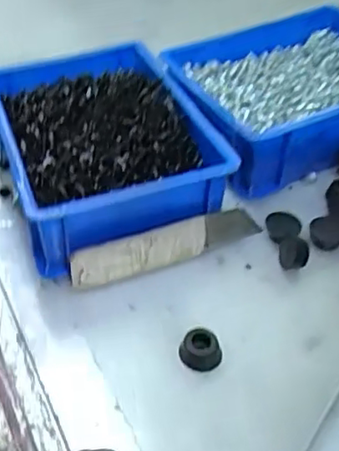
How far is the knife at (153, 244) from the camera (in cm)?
41.3
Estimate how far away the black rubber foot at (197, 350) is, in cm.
35.4
